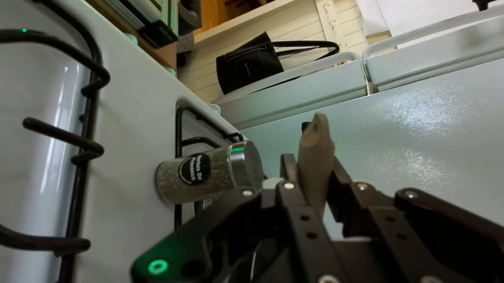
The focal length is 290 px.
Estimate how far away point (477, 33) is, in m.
0.536
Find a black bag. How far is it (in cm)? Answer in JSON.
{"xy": [247, 64], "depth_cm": 153.4}
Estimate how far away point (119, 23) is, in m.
0.346
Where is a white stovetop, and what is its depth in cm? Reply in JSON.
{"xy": [128, 219], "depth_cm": 22.2}
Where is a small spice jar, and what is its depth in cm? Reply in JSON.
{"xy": [197, 176], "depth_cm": 24.2}
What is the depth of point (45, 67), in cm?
21.1
